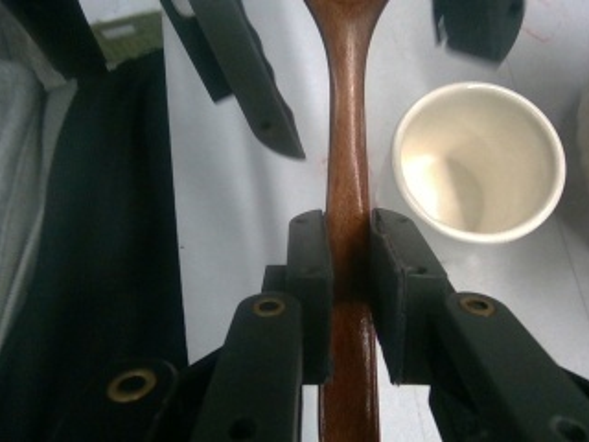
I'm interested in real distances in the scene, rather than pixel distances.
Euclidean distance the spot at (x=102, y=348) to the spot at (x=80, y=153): 146 millimeters
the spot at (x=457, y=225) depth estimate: 201 millimeters
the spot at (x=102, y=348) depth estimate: 282 millimeters
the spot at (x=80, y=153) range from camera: 310 millimeters
